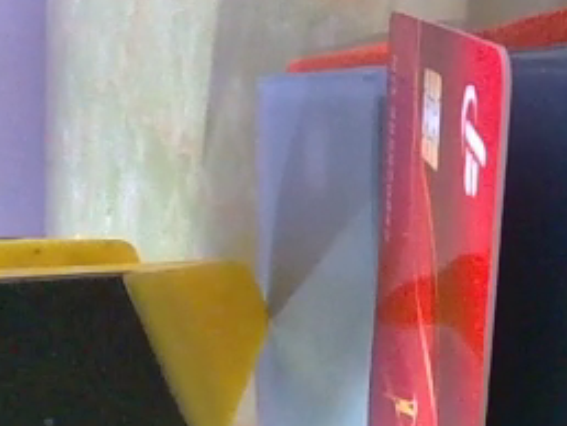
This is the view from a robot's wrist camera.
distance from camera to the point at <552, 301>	95 millimeters
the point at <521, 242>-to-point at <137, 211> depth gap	224 millimeters
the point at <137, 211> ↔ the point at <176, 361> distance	175 millimeters
